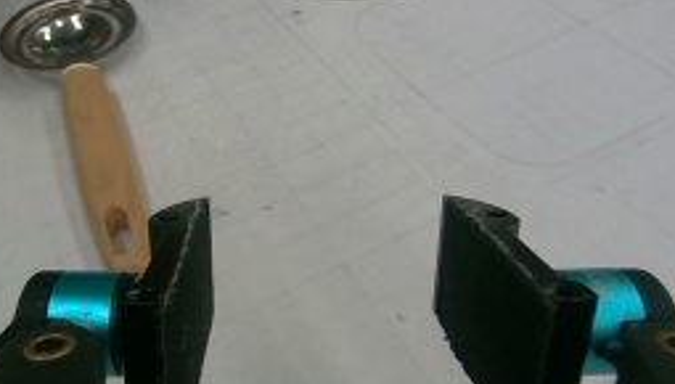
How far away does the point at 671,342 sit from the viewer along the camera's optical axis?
0.07 meters

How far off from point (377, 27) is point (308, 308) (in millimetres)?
174

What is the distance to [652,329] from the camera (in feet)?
0.25

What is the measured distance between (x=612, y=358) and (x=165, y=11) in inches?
12.40

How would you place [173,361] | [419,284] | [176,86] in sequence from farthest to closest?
[176,86], [419,284], [173,361]

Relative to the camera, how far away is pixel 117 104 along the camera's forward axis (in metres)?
0.28

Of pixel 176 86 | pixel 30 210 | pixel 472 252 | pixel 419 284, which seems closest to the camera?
pixel 472 252

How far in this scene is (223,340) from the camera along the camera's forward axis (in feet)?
0.63

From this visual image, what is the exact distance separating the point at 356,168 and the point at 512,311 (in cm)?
16.3

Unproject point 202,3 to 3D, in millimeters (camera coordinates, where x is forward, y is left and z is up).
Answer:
(337, 80, 110)

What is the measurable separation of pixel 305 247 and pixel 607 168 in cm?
12.5

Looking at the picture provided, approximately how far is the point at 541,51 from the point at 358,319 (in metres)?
0.17

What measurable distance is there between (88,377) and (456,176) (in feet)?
0.66

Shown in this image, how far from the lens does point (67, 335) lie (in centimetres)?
6.6

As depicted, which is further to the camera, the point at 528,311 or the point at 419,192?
the point at 419,192

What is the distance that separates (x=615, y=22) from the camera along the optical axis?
311mm

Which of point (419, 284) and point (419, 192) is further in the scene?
point (419, 192)

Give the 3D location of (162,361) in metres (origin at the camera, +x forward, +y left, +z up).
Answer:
(0.071, 0.023, -0.022)

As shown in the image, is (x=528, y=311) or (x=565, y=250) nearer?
(x=528, y=311)

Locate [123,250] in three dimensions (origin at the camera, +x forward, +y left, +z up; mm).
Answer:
(207, 80, -22)

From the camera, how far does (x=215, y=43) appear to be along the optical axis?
31.0cm

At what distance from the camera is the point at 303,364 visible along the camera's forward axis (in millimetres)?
187

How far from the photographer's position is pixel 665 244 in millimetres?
219
